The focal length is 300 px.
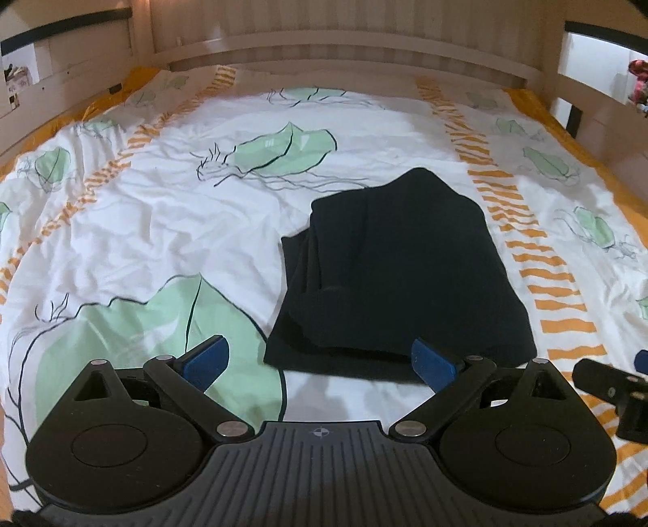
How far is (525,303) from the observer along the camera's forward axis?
281 mm

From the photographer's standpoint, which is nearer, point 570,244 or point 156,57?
point 570,244

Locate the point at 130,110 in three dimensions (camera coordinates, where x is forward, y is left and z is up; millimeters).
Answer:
(722, 618, 522)

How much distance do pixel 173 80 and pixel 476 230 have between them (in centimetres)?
127.7

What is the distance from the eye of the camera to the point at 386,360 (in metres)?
0.224

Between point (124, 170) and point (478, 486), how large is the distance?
736 mm

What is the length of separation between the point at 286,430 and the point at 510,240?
1.372 feet

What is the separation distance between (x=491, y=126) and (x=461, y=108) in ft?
0.480

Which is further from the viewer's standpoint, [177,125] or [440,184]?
[177,125]

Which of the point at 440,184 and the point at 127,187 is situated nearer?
the point at 440,184

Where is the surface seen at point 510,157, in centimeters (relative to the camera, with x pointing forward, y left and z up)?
(55.3, -43.5, 26.0)

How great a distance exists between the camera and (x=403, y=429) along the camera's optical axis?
2.38 inches

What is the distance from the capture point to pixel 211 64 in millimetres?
1043

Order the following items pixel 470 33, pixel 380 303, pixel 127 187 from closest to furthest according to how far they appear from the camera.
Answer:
1. pixel 380 303
2. pixel 127 187
3. pixel 470 33

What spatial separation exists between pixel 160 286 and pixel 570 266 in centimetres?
53.9

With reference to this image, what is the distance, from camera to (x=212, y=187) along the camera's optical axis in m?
0.455

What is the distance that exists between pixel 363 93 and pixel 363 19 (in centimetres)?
44.3

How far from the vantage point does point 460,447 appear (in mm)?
51

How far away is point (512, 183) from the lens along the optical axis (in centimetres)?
46.9

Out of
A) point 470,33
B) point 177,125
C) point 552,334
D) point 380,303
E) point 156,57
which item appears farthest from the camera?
point 156,57

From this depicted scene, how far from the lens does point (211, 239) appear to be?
0.374m

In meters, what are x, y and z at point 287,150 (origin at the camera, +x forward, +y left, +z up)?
(0.565, 0.068, 0.242)

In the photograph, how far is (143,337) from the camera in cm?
25.6
